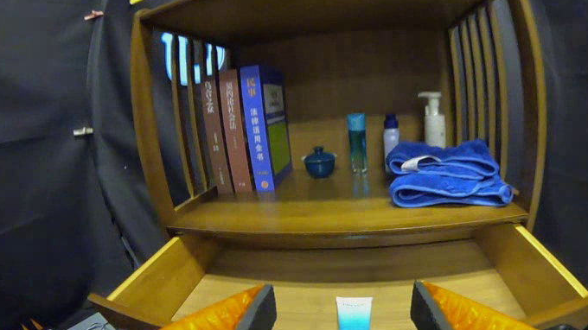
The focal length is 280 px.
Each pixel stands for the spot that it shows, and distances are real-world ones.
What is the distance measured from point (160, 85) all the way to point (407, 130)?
3.224ft

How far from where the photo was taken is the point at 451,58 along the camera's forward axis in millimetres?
544

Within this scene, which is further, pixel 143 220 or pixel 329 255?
pixel 143 220

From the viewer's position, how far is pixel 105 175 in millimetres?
1122

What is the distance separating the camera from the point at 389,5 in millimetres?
405

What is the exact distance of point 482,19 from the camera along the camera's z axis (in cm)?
34.3

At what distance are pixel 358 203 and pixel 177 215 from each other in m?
0.294

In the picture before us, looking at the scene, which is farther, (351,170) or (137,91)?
(351,170)

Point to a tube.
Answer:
(354, 319)

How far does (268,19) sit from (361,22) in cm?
20.0

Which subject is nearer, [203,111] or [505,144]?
[505,144]

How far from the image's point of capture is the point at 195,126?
51.6cm

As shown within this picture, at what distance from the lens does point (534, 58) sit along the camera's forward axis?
224 millimetres

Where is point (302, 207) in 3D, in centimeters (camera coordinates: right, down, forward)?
(1.2, 7.6, 43.6)

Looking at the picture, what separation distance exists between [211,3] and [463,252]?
0.607m

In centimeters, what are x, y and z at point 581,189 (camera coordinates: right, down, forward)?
(88.2, 8.1, 53.5)

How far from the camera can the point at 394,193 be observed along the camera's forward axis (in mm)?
377

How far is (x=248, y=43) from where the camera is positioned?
633 mm
